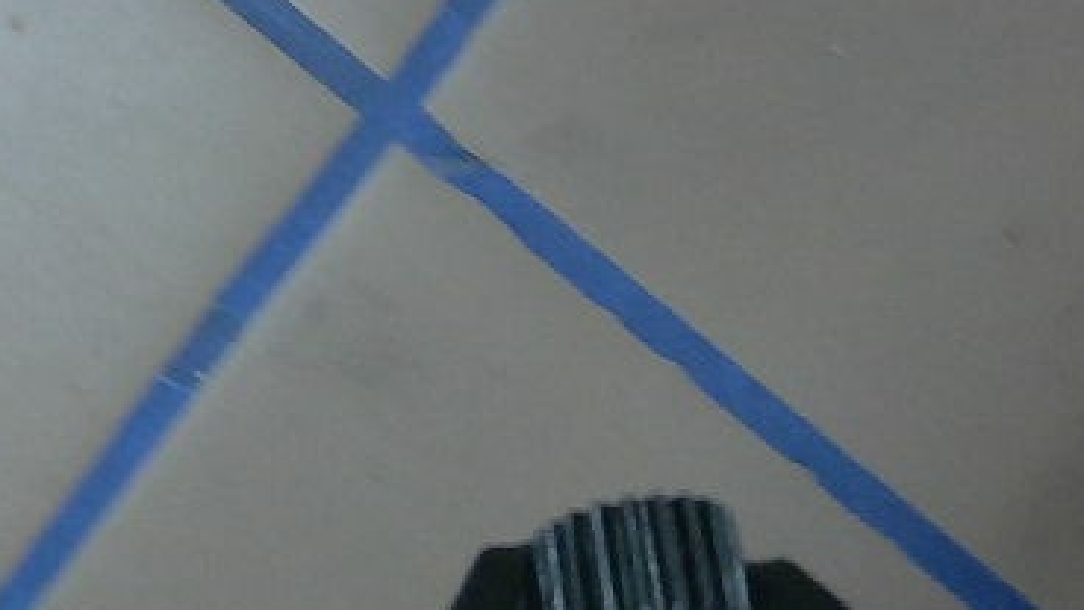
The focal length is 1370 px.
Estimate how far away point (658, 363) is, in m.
0.314
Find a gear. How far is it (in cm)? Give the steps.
Pixel: (640, 582)
Opposite edges: (536, 595), (746, 565)
Apparent size = sqrt((746 - 536)^2 + (595 - 565)^2) = 212 px
True size: about 2.2 cm
Distance = focal length * true size / apparent size = 1370 * 2.2 / 212 = 14.2 cm
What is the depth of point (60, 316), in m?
0.332
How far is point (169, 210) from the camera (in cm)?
32.5
